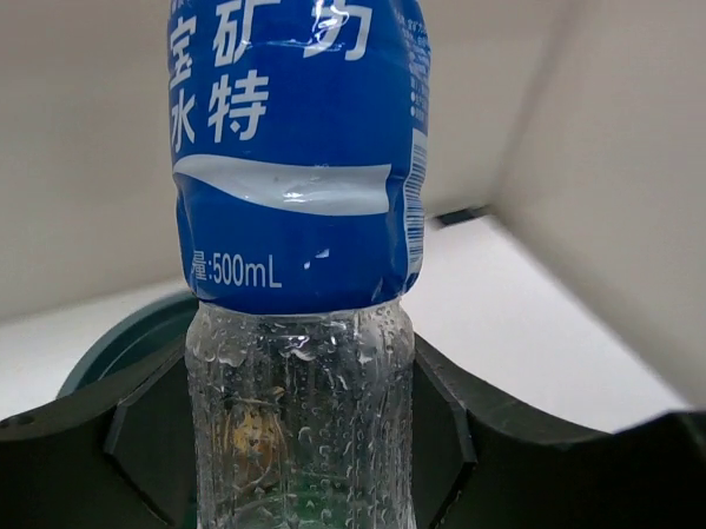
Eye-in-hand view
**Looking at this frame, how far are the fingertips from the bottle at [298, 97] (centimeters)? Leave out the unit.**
8.2

